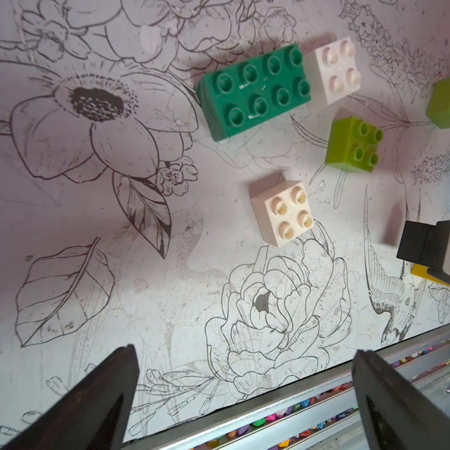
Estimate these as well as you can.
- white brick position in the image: (336, 70)
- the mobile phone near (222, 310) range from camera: not in frame
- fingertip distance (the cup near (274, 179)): can't see any cup
